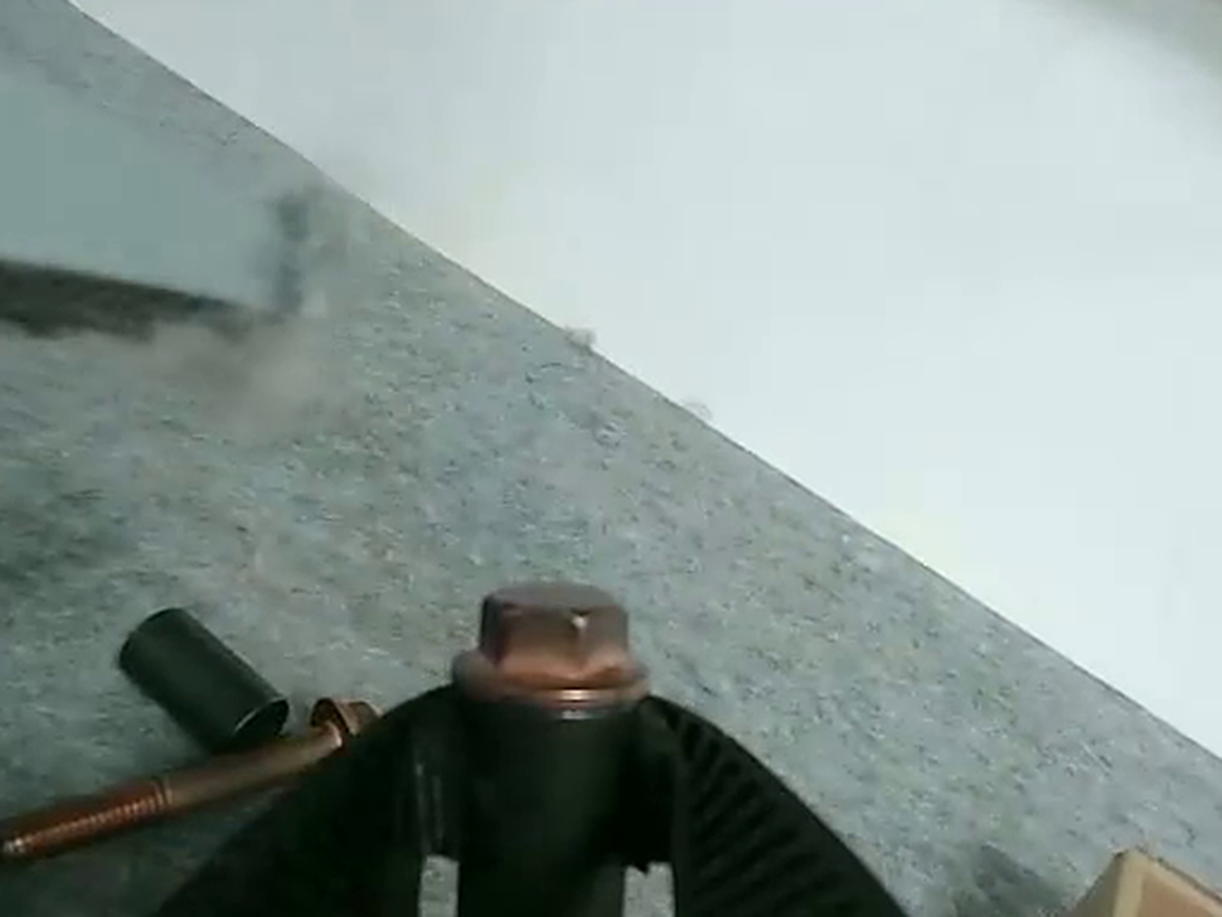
(1) In a nearest-first ordering of the loose bolt seen at (177, 782) and the dark sleeve seen at (538, 853) by distance from the camera, would placing the dark sleeve seen at (538, 853) second be correct or wrong?
Solution: wrong
(2) From the camera's view, a person staring at the loose sleeve seen at (201, 679) hears 'look at the dark sleeve seen at (538, 853)'. Which way do they turn, right or left?
Solution: right
(3) Suppose the loose bolt seen at (177, 782) is pushed on its right side, camera view. Does it slide toward the dark sleeve seen at (538, 853)?
Solution: no
(4) After a vertical flip (top swapped with bottom), which half of the image would the loose sleeve seen at (201, 679) be in, left or right?
Solution: left
